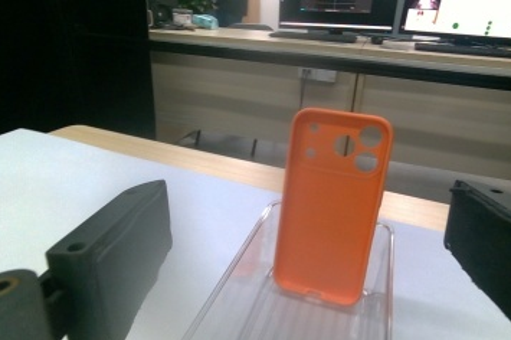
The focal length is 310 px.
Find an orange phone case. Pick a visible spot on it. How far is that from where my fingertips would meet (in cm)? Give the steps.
Where the fingertips would meet: at (304, 190), depth ~ 11.2 cm
Orange phone case: at (340, 140), depth ~ 23.6 cm
Ahead = object depth - fingertip depth = 23.6 - 11.2 = 12.4 cm
Right of the fingertips ~ 3.7 cm
Down from the fingertips ~ -3.0 cm
Distance = sqrt(ahead**2 + right**2 + down**2) = sqrt(12.4**2 + 3.7**2 + (-3.0)**2) = 13.3 cm
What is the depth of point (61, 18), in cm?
120.2
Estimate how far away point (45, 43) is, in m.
1.175
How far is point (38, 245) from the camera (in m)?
0.305
